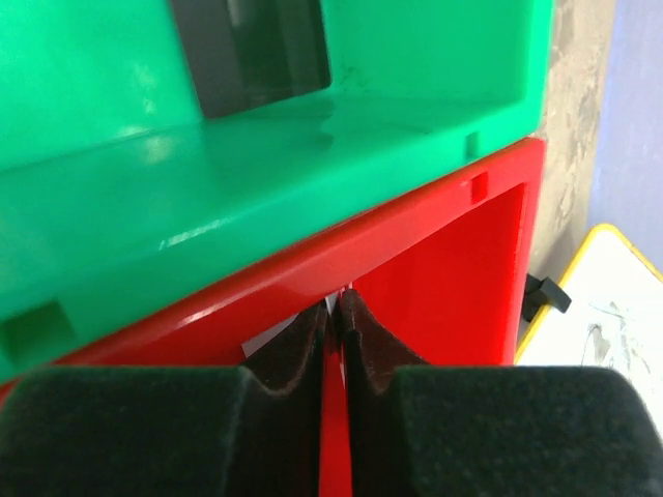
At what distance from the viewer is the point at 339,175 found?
79 millimetres

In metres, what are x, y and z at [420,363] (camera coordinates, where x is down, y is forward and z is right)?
(0.022, 0.080, 0.016)

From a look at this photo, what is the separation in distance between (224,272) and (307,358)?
0.026 meters

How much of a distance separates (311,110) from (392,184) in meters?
0.051

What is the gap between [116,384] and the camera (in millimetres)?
34

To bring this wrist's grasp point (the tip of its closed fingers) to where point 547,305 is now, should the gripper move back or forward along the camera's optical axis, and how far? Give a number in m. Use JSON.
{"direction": "forward", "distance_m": 0.173}

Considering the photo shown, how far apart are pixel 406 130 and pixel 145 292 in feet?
0.215

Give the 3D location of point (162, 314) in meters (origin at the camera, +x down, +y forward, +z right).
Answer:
(0.010, 0.067, -0.029)

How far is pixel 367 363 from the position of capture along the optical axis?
7.9 cm

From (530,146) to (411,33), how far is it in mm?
47

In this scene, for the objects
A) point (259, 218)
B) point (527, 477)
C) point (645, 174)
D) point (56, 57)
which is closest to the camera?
point (527, 477)

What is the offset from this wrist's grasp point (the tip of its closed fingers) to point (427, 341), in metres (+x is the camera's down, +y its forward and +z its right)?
(0.020, 0.019, 0.038)

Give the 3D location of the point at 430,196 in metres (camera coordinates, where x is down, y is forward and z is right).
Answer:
(-0.013, 0.091, 0.021)

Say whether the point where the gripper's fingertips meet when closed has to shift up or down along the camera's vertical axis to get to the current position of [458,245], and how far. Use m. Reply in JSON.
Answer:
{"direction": "up", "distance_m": 0.019}

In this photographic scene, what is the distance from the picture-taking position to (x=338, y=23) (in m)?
0.133

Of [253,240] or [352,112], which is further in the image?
[352,112]

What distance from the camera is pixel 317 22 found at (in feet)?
0.444

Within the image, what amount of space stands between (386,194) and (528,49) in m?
0.051

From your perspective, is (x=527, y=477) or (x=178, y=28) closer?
(x=527, y=477)

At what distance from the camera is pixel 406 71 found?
12.1cm

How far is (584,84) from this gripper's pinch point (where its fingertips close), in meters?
0.294

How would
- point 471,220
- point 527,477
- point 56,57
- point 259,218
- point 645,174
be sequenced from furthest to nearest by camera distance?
point 645,174 > point 471,220 > point 56,57 > point 259,218 > point 527,477

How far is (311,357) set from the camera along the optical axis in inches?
3.32

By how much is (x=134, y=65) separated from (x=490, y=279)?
123mm

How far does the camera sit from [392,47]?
122 mm

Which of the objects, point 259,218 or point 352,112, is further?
point 352,112

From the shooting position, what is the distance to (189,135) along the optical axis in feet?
0.371
